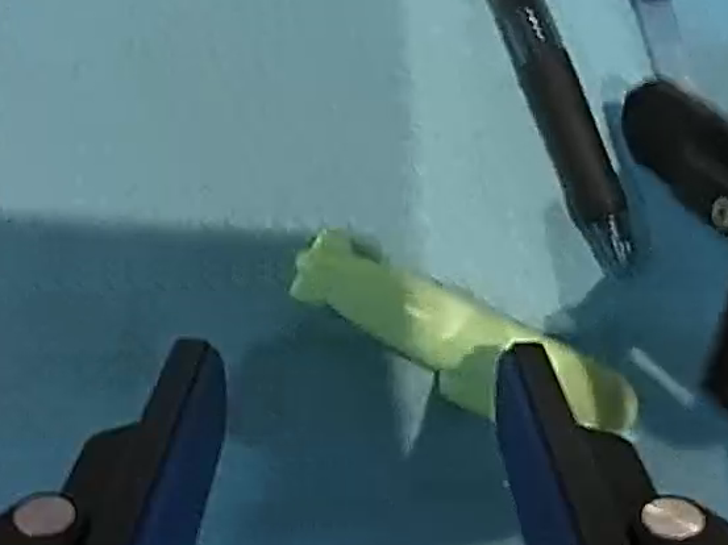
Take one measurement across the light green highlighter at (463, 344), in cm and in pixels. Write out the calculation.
True size ≈ 1.7 cm
Endpoints: (440, 392), (483, 305)
Size in the image = √((483 - 440)² + (392 - 305)²) = 97 px
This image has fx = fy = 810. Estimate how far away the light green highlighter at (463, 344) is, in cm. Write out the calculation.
Depth = focal length · true size / size in the image = 810 · 1.7 / 97 = 14.2 cm
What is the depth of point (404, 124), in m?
0.154
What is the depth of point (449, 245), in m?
0.149
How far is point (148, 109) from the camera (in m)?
0.142
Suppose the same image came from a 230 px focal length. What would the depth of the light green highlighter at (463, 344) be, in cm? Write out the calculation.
Depth = focal length · true size / size in the image = 230 · 1.7 / 97 = 4.0 cm
